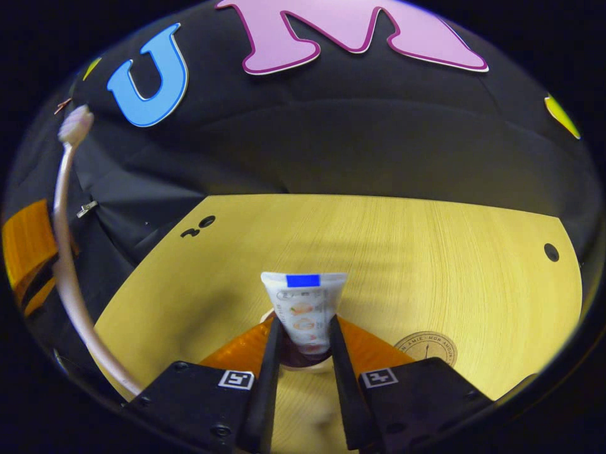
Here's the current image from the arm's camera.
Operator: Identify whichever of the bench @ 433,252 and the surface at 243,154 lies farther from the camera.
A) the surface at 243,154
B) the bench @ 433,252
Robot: A)
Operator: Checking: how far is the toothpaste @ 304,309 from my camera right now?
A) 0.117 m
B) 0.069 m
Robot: A)
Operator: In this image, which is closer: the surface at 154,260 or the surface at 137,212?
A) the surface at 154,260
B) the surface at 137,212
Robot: A)
